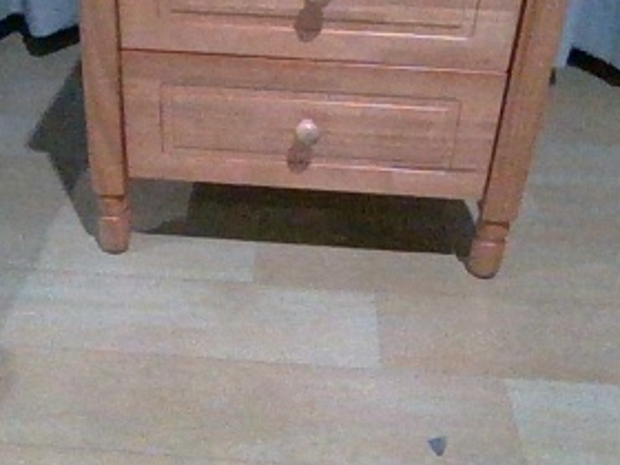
Find the depth of the spot at pixel (525, 111).
a: 300.4 centimeters
b: 157.2 centimeters
c: 82.3 centimeters
d: 574.0 centimeters
c

How far does the spot at pixel (173, 399) lie from the point of view of this shot?
a: 20.7 centimeters
b: 79.7 centimeters
c: 40.6 centimeters
b

Roughly how far is the spot at pixel (56, 419) from the spot at pixel (335, 136) in the actual scene?
a: 36.0 centimeters
b: 76.5 centimeters
a

What is the distance between the spot at pixel (173, 399) and the spot at pixel (525, 111), measured point to point?
a: 159.6 centimeters
b: 41.4 centimeters
c: 101.8 centimeters
d: 64.9 centimeters
b

